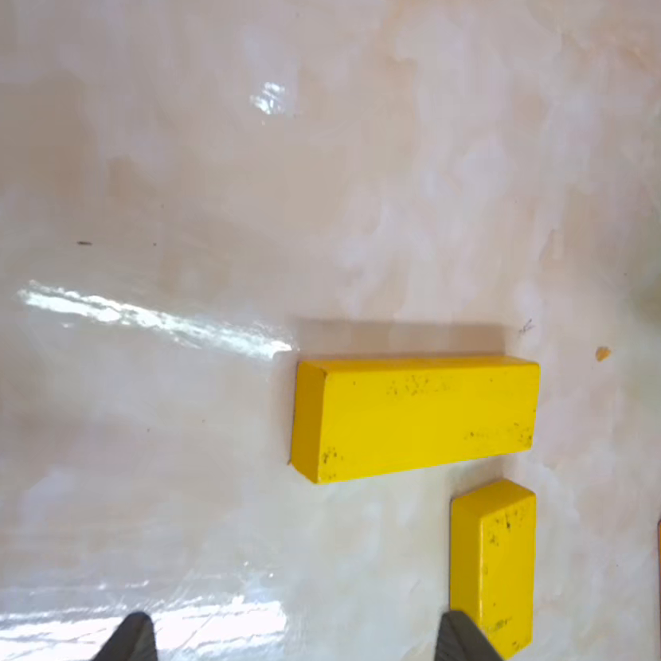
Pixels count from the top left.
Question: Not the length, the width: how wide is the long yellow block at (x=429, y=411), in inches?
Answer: About 1.2 inches

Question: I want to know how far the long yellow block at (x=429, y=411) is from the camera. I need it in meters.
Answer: About 0.161 meters

